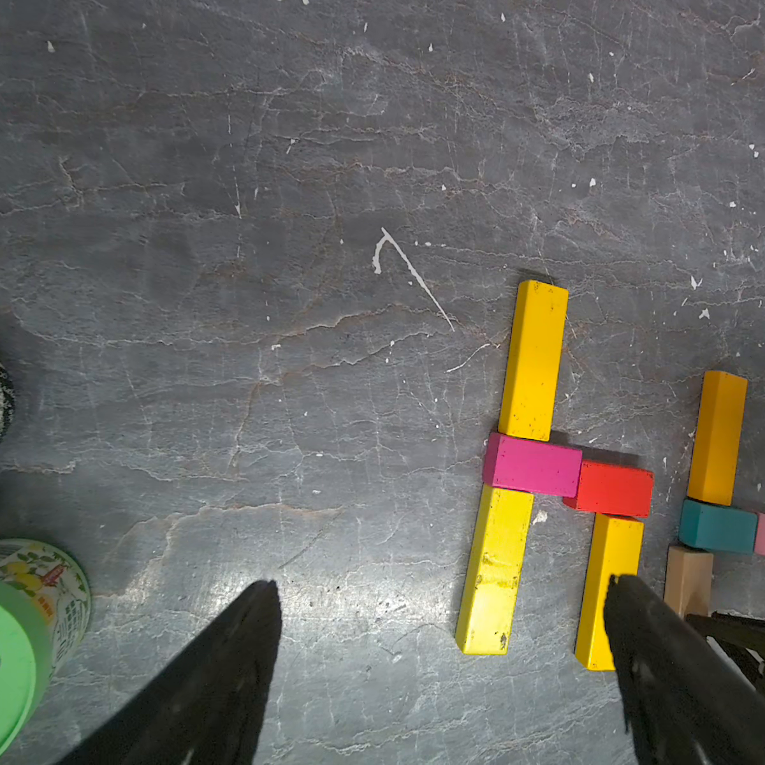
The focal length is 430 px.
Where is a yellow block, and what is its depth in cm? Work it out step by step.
Pixel: (723, 394)
Opposite edges: (708, 502), (727, 373)
Size in the image = √((727 - 708)² + (502 - 373)²) = 130 px
Real size ≈ 9.0 cm
Depth = focal length · real size / size in the image = 430 · 9.0 / 130 = 29.8 cm
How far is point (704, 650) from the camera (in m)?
0.070
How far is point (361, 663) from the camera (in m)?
0.237
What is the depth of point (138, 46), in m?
0.209
